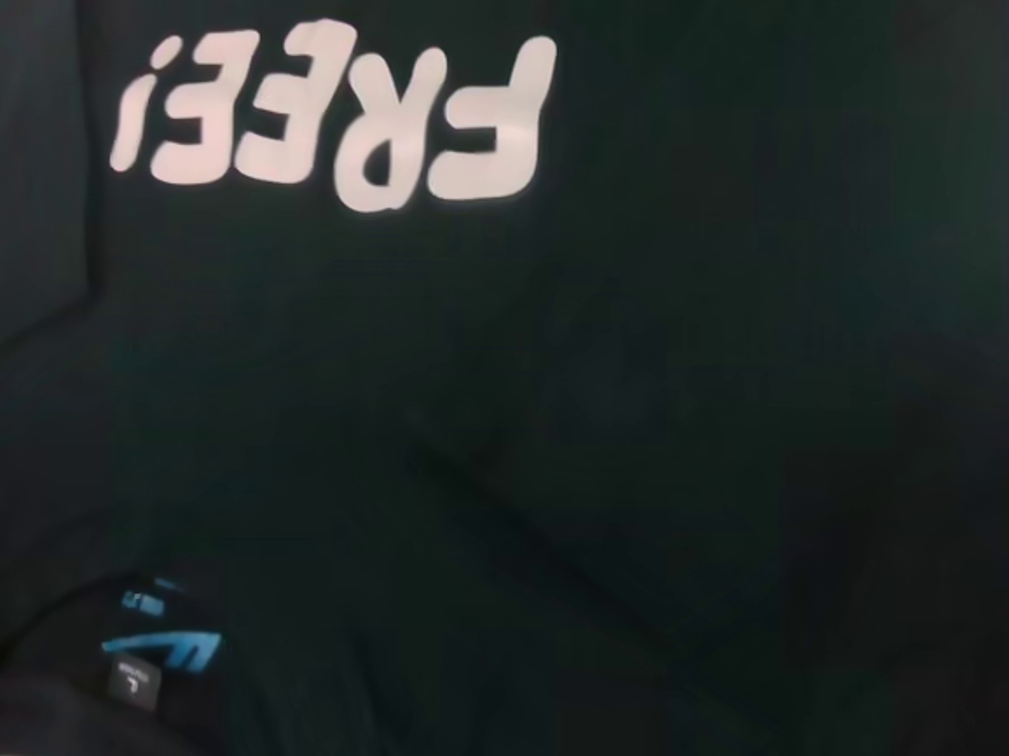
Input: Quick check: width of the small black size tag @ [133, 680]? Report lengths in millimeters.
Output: 12 millimeters
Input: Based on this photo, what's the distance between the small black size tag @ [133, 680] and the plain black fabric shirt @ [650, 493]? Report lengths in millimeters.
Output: 163 millimeters
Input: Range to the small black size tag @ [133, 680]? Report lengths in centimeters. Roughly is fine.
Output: 30 centimeters
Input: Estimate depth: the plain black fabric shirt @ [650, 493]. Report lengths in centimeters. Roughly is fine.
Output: 24 centimeters
